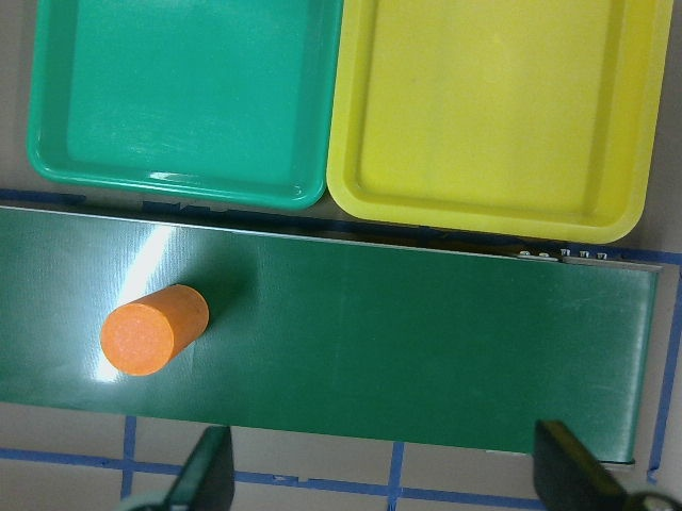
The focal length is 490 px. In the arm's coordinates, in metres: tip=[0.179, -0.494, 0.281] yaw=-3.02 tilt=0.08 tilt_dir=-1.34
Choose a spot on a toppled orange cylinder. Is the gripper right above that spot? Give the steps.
Toppled orange cylinder: pixel (150, 329)
Going straight down, the gripper lands at: (363, 329)
Error right in the image ≈ -0.128 m
Error up in the image ≈ 0.017 m
Image right, in the arm's axes = (cos(yaw), sin(yaw)) = (cos(-3.02), sin(-3.02)) = (-0.993, -0.121)
Image up, in the arm's axes = (-sin(yaw), cos(yaw)) = (0.121, -0.993)
Move = error right × image right + error up × image up = -0.128 × (-0.993, -0.121) + 0.017 × (0.121, -0.993) = (0.129, -0.001) m
Goal = tip + move = (0.179, -0.494) + (0.129, -0.001) = (0.308, -0.495) m
Length of the move = √(0.129² + (-0.001)²) = 0.129 m
Lined up (within 0.02 m)? 0.129 ≥ 0.02, so no
